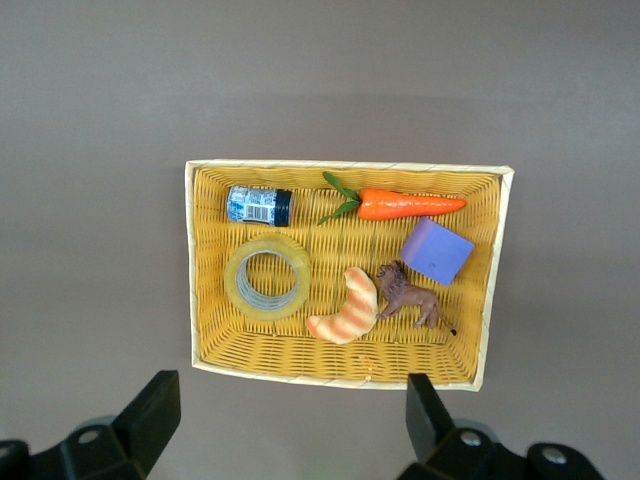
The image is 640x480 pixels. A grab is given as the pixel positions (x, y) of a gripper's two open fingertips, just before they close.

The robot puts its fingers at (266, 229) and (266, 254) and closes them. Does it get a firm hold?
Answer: Yes

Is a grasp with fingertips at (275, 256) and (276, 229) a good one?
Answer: Yes

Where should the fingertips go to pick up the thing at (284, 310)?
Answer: [[229, 248], [255, 265]]

